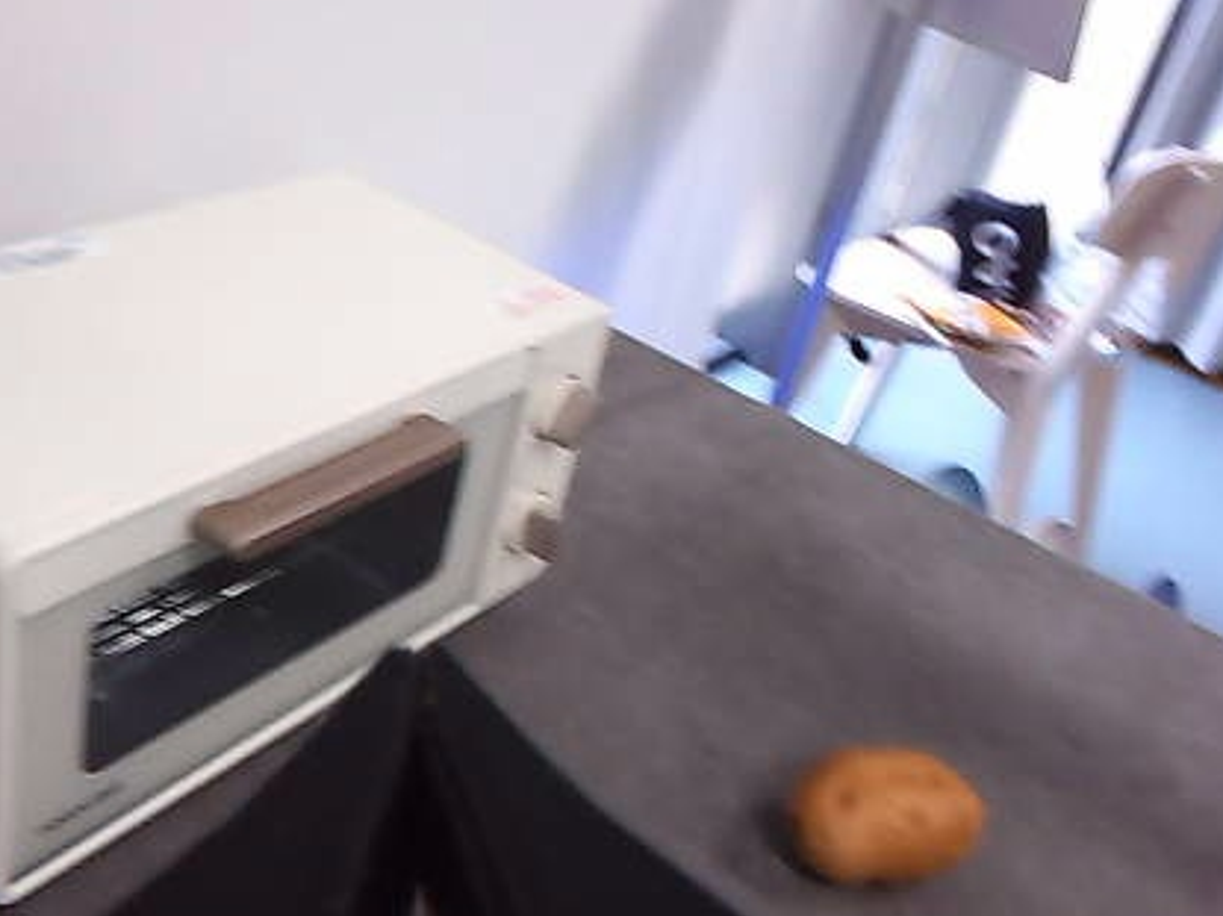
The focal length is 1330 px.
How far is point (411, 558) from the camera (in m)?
0.661
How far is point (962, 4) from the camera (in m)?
1.222
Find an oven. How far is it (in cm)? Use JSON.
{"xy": [160, 493], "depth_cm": 49.1}
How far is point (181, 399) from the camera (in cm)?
54.3
